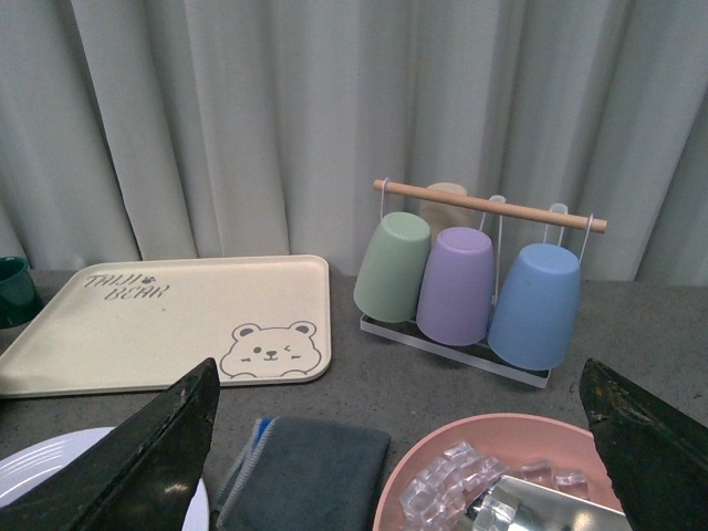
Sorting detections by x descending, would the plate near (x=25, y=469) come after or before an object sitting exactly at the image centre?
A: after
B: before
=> A
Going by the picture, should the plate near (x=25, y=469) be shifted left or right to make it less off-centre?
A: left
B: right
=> B
